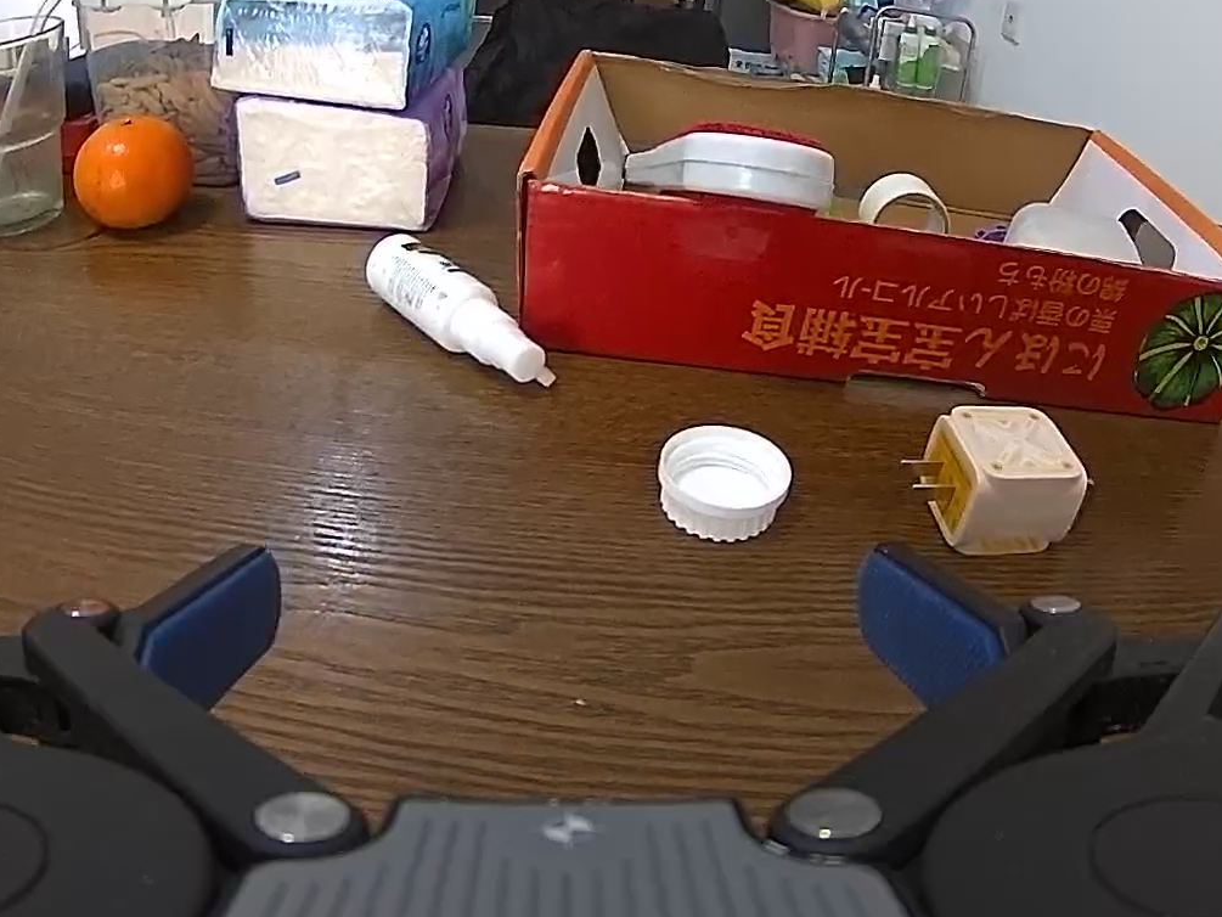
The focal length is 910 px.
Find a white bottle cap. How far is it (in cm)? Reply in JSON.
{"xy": [721, 480], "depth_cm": 28.1}
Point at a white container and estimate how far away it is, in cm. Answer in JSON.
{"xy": [410, 277], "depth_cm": 36.1}
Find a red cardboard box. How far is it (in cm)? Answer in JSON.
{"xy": [653, 277], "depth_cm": 34.2}
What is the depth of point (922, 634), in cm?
11.4
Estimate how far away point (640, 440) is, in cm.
31.9
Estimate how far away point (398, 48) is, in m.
0.40
